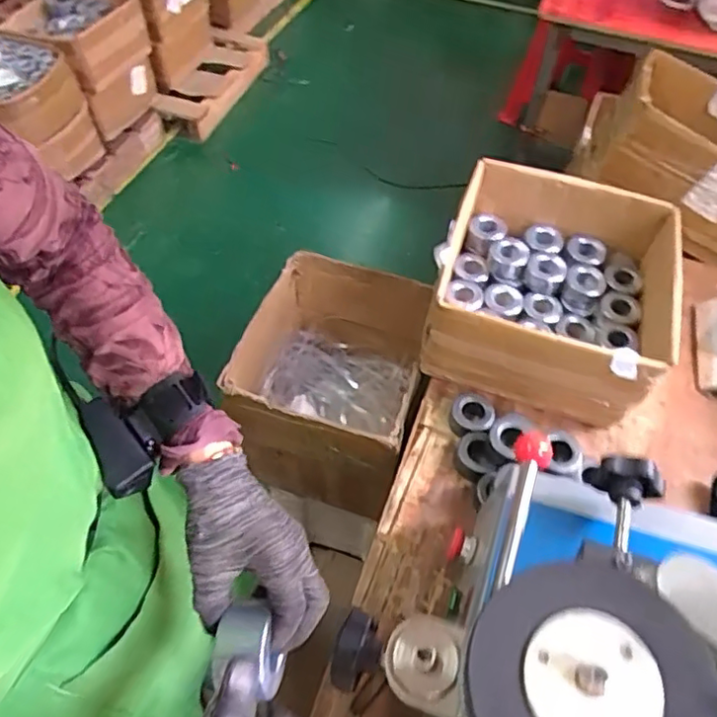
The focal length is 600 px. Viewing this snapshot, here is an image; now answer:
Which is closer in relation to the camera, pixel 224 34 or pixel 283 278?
pixel 283 278

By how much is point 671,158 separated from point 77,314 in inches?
38.73

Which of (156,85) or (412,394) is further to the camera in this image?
(156,85)

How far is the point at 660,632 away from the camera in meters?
0.343

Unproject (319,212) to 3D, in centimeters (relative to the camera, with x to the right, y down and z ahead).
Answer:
(-14.6, -54.5, 224.8)

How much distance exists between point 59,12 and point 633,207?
1847 mm

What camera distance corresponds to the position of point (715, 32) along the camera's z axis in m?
1.524

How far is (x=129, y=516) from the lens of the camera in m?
0.471

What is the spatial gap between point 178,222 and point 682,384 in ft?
6.042

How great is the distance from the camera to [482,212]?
102.6 centimetres

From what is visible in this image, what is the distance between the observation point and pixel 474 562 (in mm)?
713

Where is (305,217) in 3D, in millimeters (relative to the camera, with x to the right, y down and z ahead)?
(-196, -521, 2227)

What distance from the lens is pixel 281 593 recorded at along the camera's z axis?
0.407m

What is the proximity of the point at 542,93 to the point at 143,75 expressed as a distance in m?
1.311

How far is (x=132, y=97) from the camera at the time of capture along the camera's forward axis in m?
2.054

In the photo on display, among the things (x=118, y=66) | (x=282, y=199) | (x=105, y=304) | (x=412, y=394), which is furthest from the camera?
(x=282, y=199)

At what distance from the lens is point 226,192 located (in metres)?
2.280

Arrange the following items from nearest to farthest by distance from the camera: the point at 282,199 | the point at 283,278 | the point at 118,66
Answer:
the point at 283,278, the point at 118,66, the point at 282,199

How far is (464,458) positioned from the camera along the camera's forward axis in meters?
0.831

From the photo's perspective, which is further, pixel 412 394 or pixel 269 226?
pixel 269 226

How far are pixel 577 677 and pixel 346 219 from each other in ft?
6.620

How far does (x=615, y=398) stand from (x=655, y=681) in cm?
54.2

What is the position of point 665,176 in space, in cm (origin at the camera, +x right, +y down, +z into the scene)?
(52.9, -31.4, 103.6)
